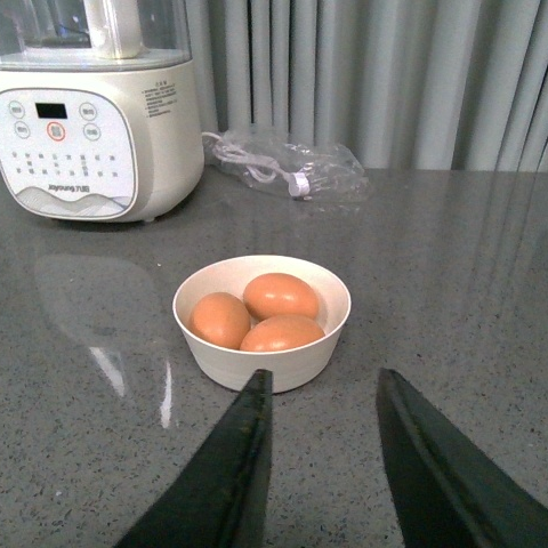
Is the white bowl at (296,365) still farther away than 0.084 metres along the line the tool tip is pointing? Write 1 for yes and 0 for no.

1

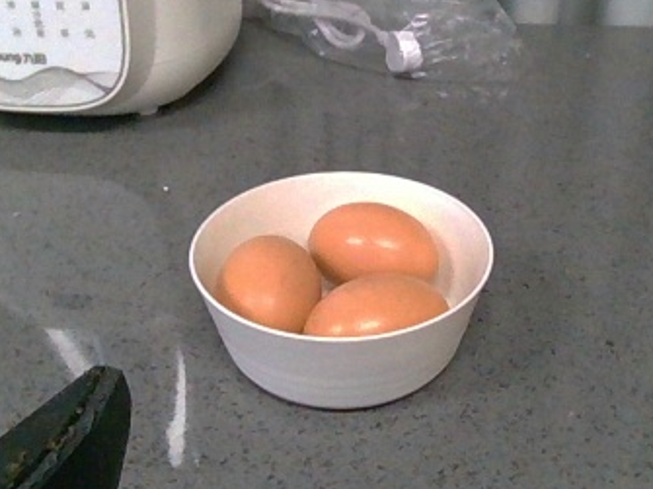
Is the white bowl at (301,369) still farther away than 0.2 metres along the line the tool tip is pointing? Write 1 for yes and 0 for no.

0

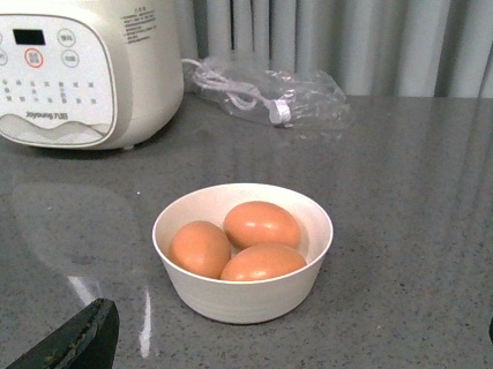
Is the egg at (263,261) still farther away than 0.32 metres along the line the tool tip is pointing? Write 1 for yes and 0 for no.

0

